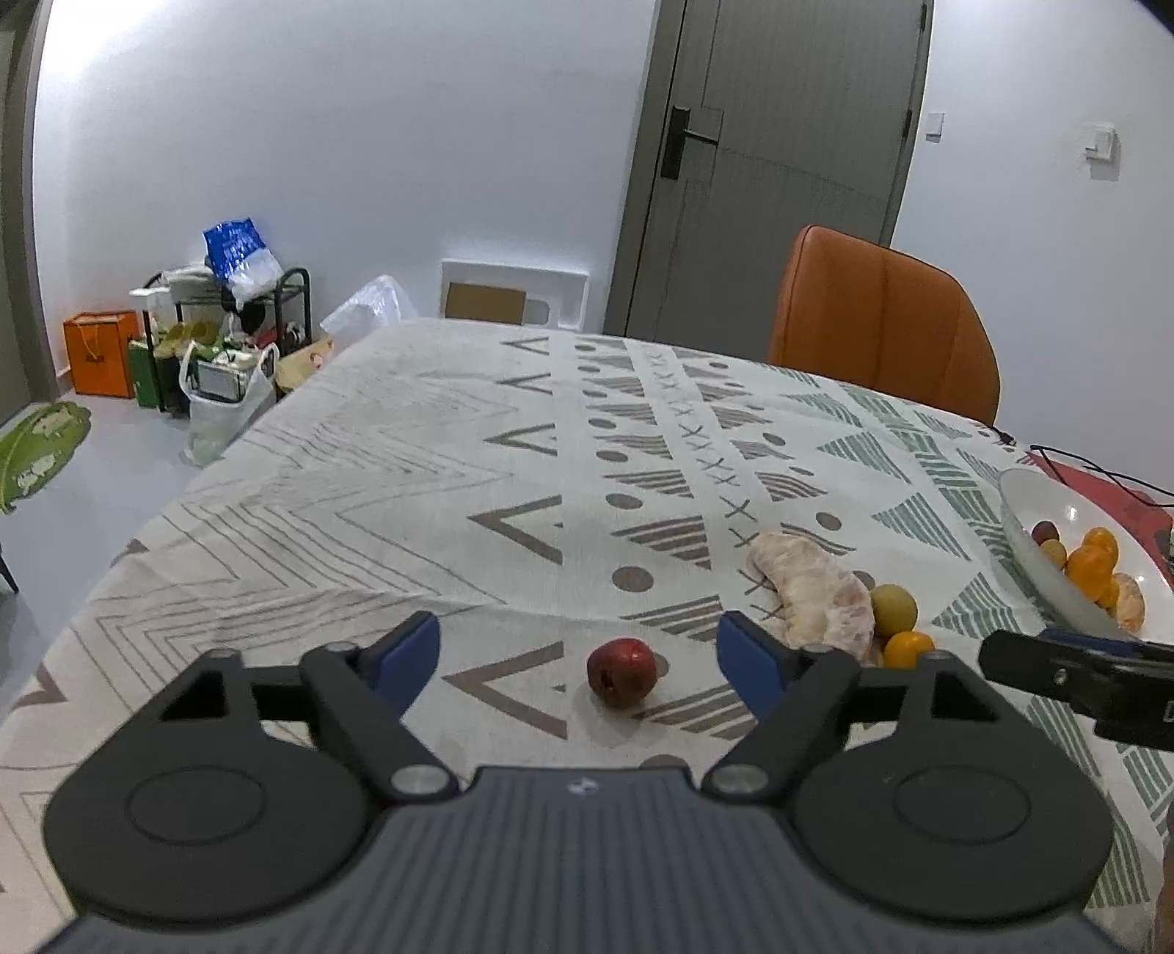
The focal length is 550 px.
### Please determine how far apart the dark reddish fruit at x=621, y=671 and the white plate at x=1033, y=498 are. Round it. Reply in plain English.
Roughly 15 in.

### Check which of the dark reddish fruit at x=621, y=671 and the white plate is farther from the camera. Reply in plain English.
It would be the white plate.

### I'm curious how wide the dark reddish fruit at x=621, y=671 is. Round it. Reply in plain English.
I'd estimate 1 in.

